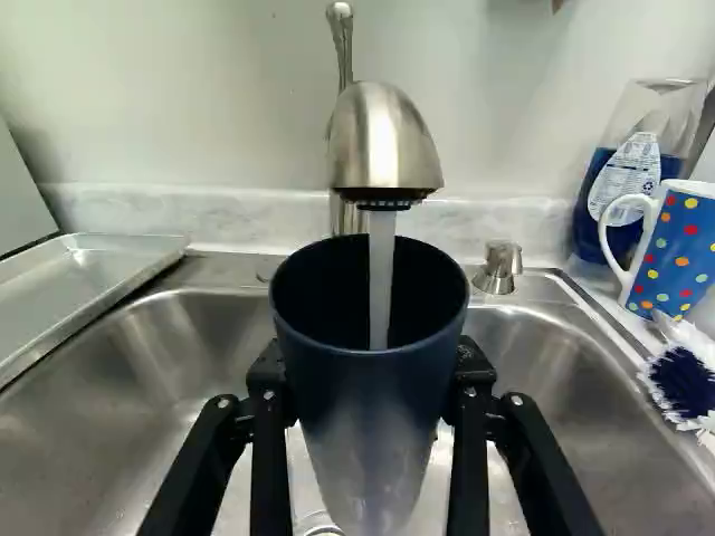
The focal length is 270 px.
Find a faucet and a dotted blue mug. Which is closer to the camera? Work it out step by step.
Faucet: at (493, 278), depth ≈ 33.8 cm
Dotted blue mug: at (668, 276), depth ≈ 26.8 cm
Depths: 26.8 < 33.8
Closer to the camera: dotted blue mug
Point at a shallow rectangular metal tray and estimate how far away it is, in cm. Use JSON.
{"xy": [60, 284], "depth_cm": 35.3}
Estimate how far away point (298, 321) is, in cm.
12.5
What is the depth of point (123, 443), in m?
0.279
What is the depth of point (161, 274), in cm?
37.1
